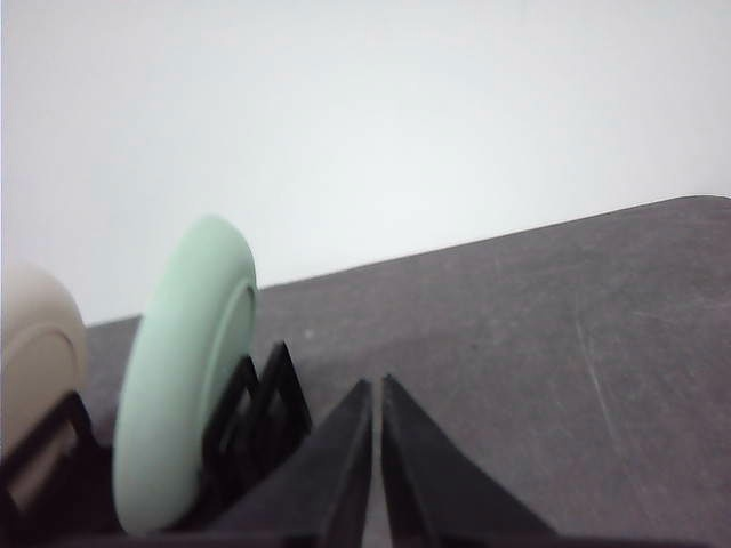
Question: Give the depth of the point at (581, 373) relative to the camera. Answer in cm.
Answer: 40.0 cm

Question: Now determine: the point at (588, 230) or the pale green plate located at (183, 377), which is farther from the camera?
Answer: the point at (588, 230)

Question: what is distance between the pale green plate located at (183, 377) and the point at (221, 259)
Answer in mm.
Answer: 69 mm

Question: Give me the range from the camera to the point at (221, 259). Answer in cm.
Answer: 29.3 cm

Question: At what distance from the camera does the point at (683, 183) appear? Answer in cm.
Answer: 70.4 cm

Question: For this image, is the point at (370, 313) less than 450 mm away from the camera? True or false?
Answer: false

